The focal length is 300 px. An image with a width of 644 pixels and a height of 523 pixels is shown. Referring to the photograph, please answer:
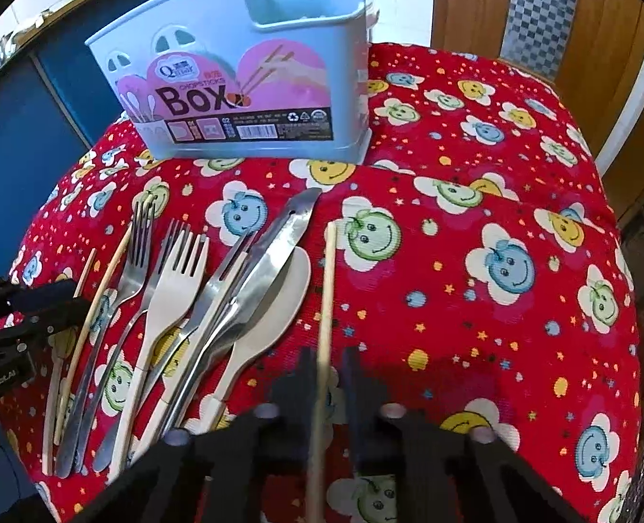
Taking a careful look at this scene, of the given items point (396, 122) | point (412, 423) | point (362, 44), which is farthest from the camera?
point (396, 122)

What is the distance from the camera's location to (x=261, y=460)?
0.202ft

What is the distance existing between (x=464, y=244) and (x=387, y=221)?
4.1 centimetres

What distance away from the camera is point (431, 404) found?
4.15 inches

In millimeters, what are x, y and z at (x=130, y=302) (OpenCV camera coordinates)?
(-118, 24, 152)

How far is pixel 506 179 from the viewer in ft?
0.549

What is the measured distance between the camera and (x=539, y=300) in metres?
0.117

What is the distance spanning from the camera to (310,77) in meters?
0.131

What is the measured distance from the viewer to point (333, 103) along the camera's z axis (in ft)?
0.476

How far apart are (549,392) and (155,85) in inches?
10.93

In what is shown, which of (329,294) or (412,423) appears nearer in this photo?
(412,423)

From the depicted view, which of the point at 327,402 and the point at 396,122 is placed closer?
the point at 327,402

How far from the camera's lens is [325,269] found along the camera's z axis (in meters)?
0.141

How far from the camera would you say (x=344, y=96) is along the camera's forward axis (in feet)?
0.467

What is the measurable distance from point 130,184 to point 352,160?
172mm

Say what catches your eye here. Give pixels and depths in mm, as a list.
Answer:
- box [248,91]: 143 mm
- chopstick [327,294]: 135 mm

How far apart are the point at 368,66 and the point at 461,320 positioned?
284 mm

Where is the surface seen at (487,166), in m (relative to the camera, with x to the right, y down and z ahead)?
(0.116, -0.069, 0.176)
